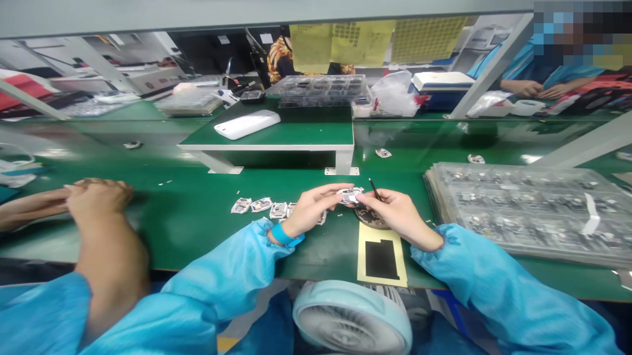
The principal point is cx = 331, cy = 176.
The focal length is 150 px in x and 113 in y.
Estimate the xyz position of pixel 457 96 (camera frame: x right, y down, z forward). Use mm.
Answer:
(550, -464, 672)

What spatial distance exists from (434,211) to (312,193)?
0.284 metres

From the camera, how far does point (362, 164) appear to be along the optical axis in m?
0.949

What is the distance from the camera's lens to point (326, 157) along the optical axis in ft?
1.564

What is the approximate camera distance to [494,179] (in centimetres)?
35.1

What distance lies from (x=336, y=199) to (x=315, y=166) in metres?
0.275

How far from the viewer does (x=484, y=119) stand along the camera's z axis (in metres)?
0.697

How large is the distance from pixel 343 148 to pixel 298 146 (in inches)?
3.90

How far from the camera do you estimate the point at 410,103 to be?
655 mm

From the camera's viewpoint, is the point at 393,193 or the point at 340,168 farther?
the point at 340,168

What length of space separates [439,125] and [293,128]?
2.347 feet

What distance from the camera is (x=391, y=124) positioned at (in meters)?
0.728

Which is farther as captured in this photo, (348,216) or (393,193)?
(348,216)

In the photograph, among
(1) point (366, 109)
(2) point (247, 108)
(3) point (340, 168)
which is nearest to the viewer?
(3) point (340, 168)

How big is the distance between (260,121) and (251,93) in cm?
28.7

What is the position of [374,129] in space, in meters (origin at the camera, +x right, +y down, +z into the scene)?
(0.209, -0.307, 0.767)

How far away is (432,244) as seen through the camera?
22.9cm

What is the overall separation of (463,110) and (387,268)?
83.0 cm

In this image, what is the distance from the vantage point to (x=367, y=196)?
27.2 centimetres

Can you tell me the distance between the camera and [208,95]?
2.603ft

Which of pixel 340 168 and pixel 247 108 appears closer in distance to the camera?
pixel 340 168

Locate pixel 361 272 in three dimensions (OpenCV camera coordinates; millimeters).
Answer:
(52, 228, 272)

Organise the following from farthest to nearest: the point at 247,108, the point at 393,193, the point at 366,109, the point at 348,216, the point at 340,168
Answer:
the point at 366,109 → the point at 247,108 → the point at 340,168 → the point at 348,216 → the point at 393,193
